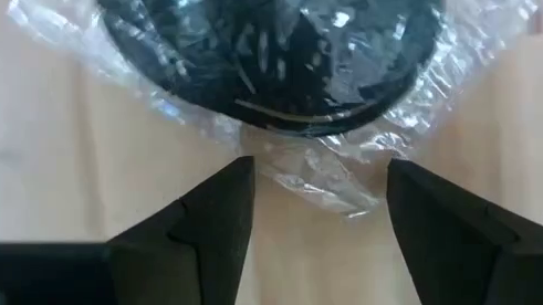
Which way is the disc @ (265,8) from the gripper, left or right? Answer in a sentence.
In this image, the disc @ (265,8) sits on the gripper's left.
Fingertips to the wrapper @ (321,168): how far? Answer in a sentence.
Distance from the claw tips to the wrapper @ (321,168) is estimated at 0.2 in.
